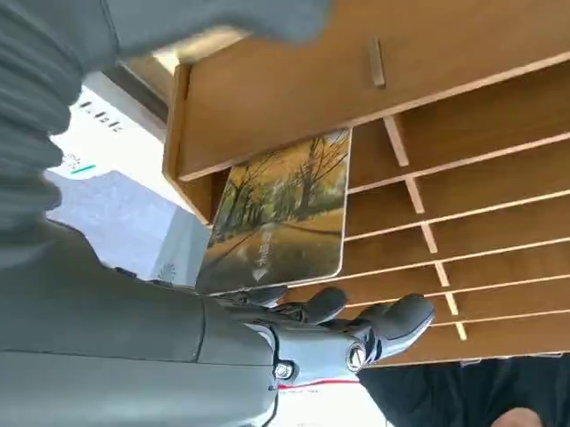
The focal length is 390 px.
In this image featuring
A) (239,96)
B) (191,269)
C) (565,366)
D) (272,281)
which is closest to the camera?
(272,281)

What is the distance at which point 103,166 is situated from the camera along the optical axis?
24.7 cm

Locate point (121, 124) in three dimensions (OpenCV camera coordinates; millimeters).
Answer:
(-85, -47, 210)

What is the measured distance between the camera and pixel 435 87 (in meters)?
0.128

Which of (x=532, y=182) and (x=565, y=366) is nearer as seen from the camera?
(x=532, y=182)

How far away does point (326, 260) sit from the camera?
0.367 feet

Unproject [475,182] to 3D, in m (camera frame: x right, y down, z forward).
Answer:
(0.081, -0.013, 0.158)

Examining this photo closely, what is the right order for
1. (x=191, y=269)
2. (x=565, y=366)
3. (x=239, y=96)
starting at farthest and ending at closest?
1. (x=191, y=269)
2. (x=565, y=366)
3. (x=239, y=96)

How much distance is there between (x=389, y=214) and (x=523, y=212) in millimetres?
60

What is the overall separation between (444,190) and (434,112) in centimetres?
3.4

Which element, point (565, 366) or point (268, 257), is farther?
point (565, 366)

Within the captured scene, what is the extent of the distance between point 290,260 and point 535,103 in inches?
4.23

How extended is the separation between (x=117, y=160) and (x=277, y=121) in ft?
0.410

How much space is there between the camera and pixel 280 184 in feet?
0.474

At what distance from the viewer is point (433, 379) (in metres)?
0.719

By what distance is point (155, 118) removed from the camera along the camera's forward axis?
8.67 inches

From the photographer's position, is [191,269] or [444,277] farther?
[191,269]

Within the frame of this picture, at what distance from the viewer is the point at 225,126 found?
0.178 metres

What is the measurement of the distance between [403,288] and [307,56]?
0.420 feet

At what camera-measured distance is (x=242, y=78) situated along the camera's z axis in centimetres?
18.7

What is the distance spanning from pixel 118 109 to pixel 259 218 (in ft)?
0.361

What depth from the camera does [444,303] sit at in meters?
0.211

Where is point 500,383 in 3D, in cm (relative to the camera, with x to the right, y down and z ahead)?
(42.8, 33.9, 72.3)
